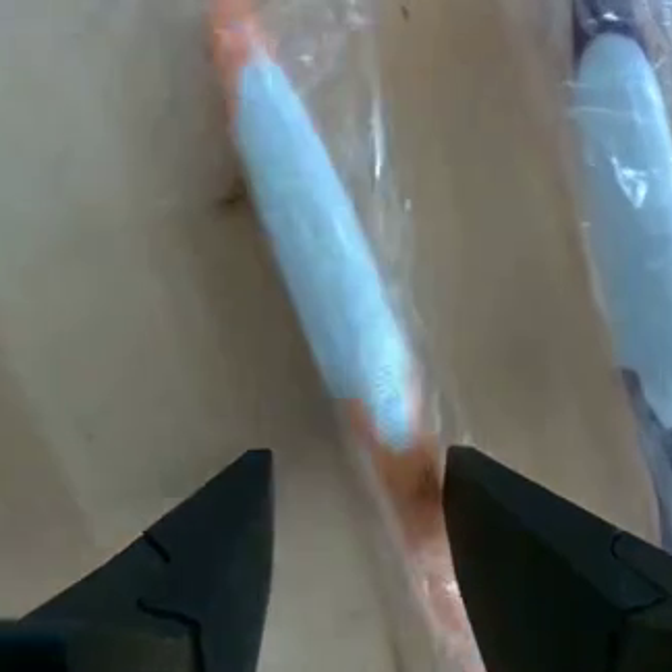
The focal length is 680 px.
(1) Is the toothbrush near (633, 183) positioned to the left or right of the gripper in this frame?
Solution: right
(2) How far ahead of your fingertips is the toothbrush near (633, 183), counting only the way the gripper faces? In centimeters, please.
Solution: ~0.7 centimeters
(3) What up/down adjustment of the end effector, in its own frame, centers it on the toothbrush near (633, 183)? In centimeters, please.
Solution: up: 4.6 centimeters
